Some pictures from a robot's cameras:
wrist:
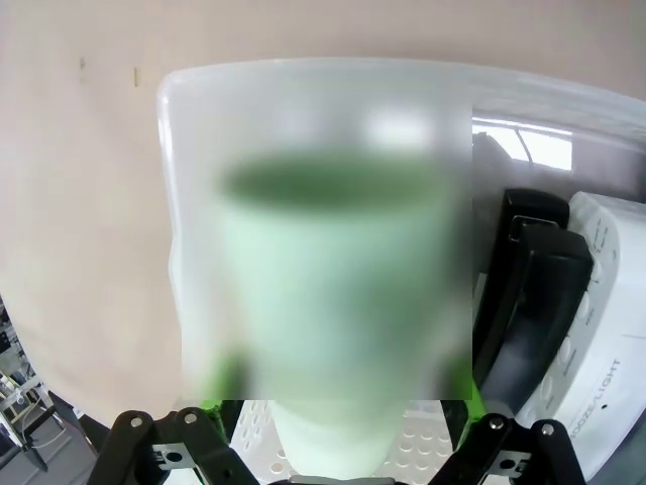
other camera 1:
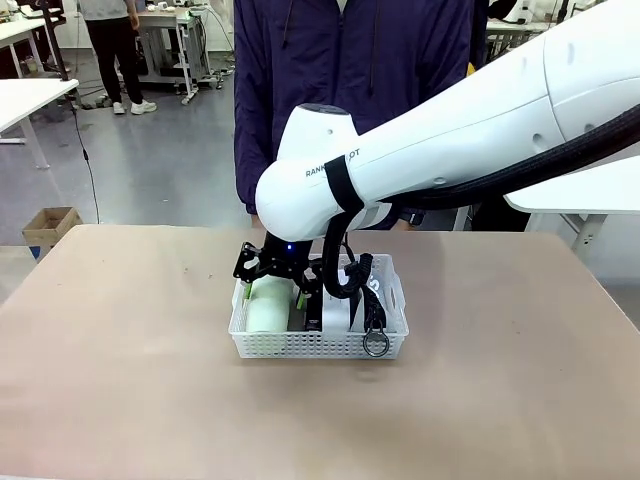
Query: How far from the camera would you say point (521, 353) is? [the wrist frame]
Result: 13.0 centimeters.
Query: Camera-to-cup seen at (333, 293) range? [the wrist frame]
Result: 10.1 centimeters.
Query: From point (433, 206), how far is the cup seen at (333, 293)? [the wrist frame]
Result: 3.6 centimeters.
